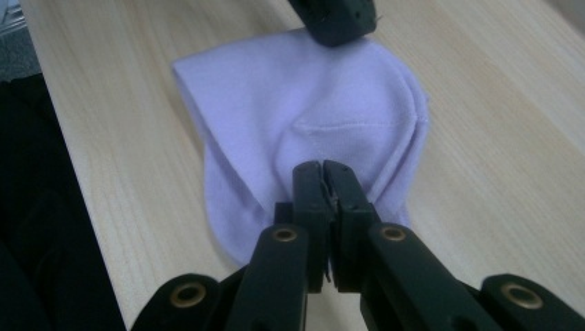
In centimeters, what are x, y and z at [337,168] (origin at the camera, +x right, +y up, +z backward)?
(1.3, -0.1, -8.6)

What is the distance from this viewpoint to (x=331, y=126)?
94 mm

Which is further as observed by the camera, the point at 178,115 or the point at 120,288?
the point at 178,115

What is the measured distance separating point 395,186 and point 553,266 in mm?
78

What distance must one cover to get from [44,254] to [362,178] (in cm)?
22.5

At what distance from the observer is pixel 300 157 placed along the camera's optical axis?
0.096 meters

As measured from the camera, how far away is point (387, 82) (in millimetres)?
97

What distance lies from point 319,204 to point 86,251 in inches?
7.96

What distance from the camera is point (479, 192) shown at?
0.399 ft

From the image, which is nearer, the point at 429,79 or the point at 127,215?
the point at 127,215

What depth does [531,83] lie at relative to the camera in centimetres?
13.9

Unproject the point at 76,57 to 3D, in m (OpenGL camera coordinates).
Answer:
(-0.104, 0.052, -0.144)

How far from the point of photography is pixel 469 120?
0.435 feet

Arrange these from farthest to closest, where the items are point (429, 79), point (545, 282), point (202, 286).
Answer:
point (429, 79)
point (545, 282)
point (202, 286)

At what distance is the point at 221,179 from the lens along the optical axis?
0.098 m

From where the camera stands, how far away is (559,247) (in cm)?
11.4

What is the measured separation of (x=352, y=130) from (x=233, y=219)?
0.047 metres

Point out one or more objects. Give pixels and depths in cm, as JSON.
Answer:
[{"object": "sock", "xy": [304, 104], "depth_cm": 10.3}]
